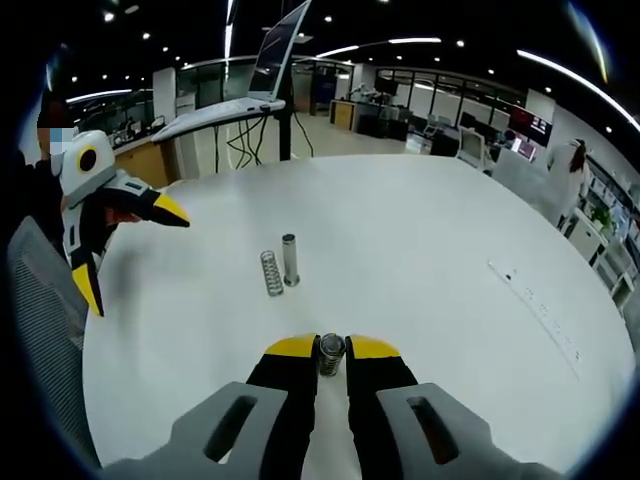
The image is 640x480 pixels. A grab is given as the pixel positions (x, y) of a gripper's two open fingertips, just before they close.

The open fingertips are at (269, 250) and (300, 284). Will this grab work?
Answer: Yes

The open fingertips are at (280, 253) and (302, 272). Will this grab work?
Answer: Yes

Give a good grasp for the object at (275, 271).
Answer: [[259, 269], [301, 243]]

